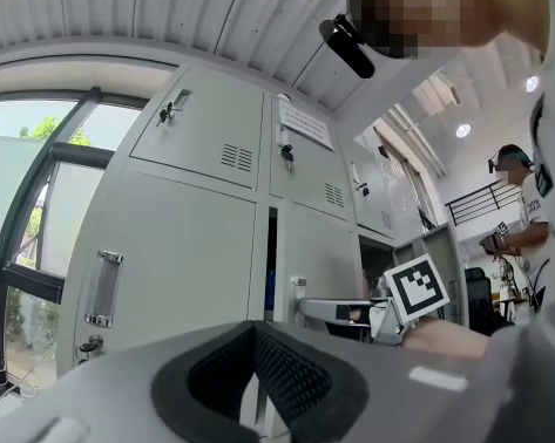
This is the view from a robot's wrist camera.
Figure out the depth difference between pixel (x=370, y=131) and the closer pixel (x=310, y=309)
Round it. Tell me briefly.
=> The range offset of pixel (x=370, y=131) beyond pixel (x=310, y=309) is 239 centimetres.
What distance separates pixel (x=171, y=245) from the camera? Round it. Tell me briefly.
=> The depth of pixel (x=171, y=245) is 25 centimetres.
For pixel (x=248, y=226) and pixel (x=363, y=321), how much farther from the camera is the first? Round it. Tell me briefly.
=> In this image, pixel (x=248, y=226) is behind pixel (x=363, y=321) by roughly 13 centimetres.
